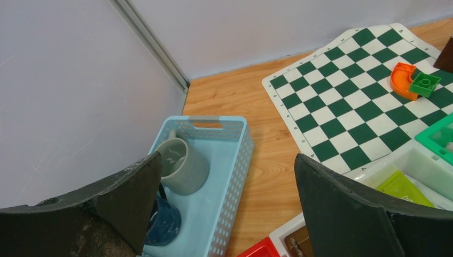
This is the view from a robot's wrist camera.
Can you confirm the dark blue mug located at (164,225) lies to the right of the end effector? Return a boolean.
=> False
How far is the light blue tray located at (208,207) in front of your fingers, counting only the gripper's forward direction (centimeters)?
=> 9.0 cm
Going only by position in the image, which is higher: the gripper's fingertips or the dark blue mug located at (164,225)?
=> The gripper's fingertips
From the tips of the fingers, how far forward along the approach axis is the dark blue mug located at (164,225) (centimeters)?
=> 4.6 cm
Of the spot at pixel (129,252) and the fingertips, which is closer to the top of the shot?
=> The fingertips
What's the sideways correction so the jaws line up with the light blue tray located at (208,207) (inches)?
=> 1.7 in to the left
